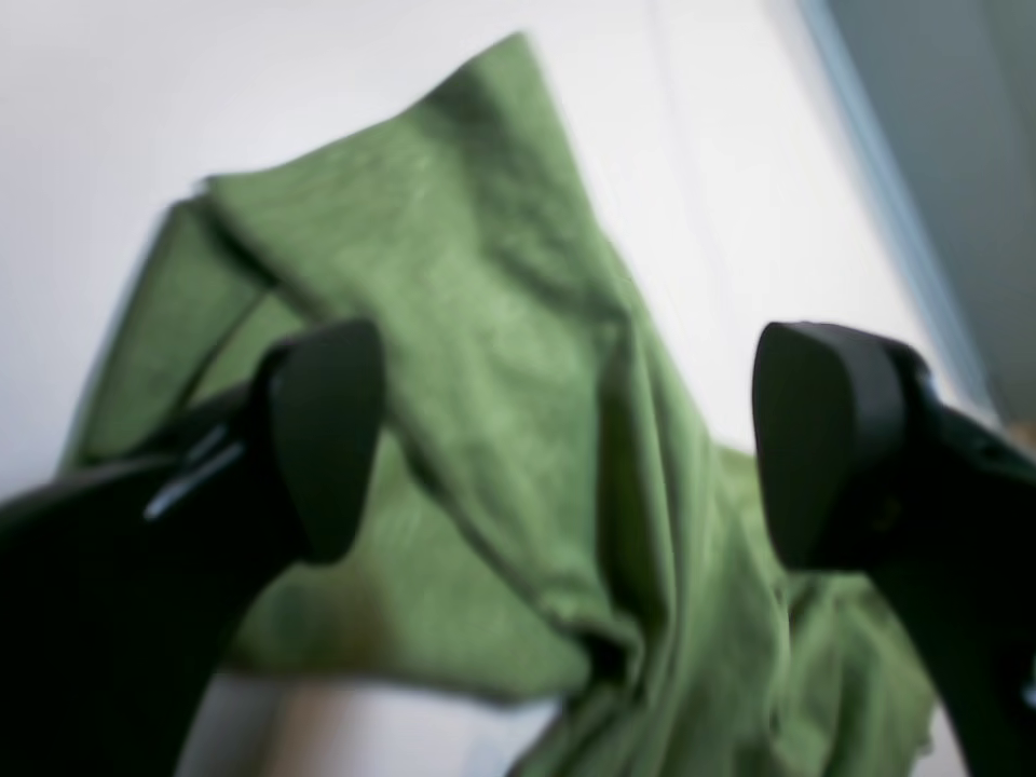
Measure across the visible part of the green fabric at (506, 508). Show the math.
Physical size ≈ 19.1 cm
Opposite edges: (256, 669), (687, 394)
Size in the image = √((687 − 256)² + (669 − 394)²) = 511 px
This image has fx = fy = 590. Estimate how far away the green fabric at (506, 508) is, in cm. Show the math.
Distance from the camera = focal length × physical size / size in the image = 590 × 19.1 / 511 = 22.1 cm
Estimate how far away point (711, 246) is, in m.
0.346
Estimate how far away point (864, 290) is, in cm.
48.8
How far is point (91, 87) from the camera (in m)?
0.156
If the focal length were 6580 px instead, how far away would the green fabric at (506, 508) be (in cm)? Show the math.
Distance from the camera = focal length × physical size / size in the image = 6580 × 19.1 / 511 = 245.9 cm
